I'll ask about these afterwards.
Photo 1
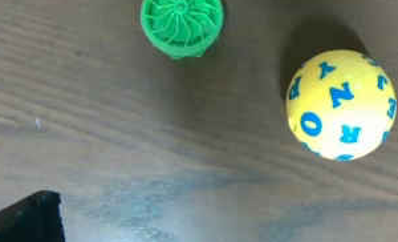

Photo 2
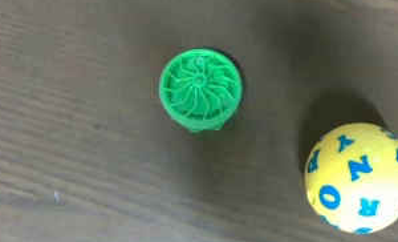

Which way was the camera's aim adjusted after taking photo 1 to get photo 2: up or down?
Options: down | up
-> up
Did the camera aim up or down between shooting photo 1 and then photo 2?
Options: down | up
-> up
